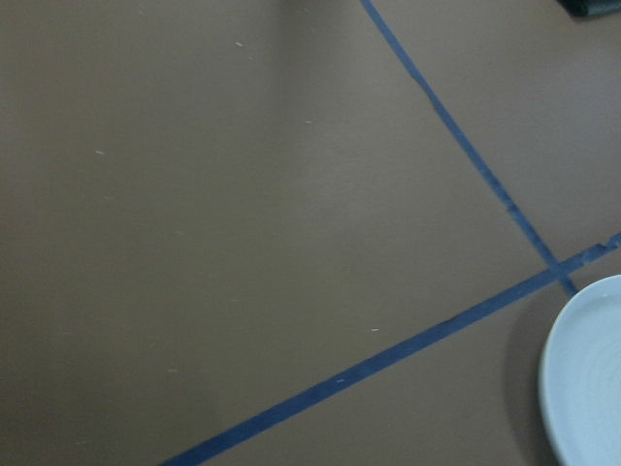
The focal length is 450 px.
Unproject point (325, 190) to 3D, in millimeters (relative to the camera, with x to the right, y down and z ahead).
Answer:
(11, -33, 331)

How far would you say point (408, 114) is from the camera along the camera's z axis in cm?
37.0

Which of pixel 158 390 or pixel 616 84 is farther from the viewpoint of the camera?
pixel 616 84

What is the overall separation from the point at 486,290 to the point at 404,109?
0.160m

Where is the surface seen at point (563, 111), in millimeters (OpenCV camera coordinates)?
(221, -109, 394)

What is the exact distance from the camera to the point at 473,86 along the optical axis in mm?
392

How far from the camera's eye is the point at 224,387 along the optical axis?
0.269 metres

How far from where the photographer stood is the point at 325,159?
1.120ft

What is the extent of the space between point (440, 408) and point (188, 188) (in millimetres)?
220

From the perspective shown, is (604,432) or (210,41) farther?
(210,41)

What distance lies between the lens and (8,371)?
0.257 meters

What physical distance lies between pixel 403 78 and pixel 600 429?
0.969 ft

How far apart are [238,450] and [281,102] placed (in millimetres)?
249

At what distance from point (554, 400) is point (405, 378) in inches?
3.74

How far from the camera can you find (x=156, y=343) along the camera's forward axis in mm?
274

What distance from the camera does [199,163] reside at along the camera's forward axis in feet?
1.068

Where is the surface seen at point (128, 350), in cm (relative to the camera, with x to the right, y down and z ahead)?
(-10.9, 6.9, 27.0)

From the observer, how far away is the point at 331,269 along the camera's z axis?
307 millimetres

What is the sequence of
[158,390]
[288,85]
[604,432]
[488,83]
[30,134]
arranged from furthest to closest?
[488,83] → [288,85] → [30,134] → [604,432] → [158,390]

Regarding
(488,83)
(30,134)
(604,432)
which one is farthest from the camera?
(488,83)

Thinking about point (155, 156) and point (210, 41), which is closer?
point (155, 156)

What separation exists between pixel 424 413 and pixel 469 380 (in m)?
0.038

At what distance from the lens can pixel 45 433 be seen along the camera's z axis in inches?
9.77
